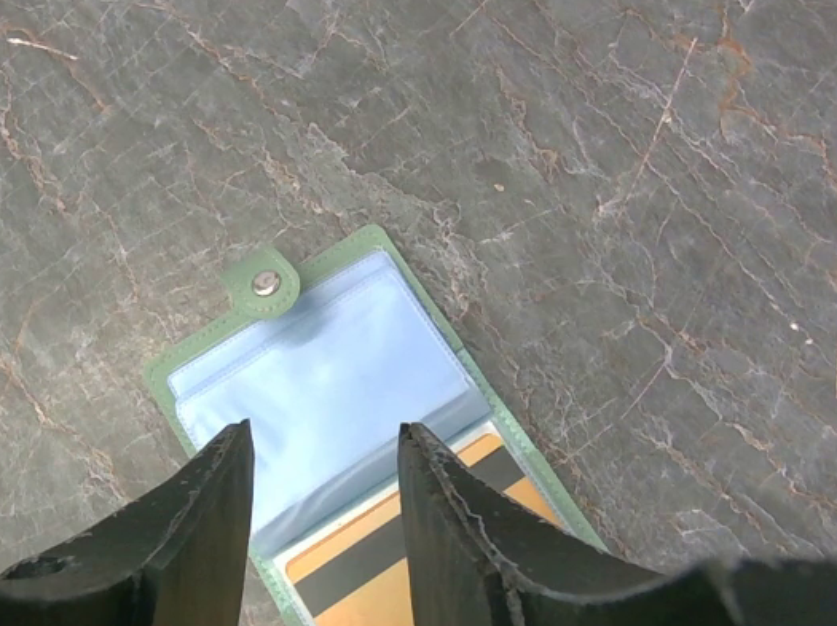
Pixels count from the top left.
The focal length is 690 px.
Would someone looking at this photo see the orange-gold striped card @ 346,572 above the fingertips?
No.
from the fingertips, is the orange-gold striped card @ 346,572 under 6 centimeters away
No.
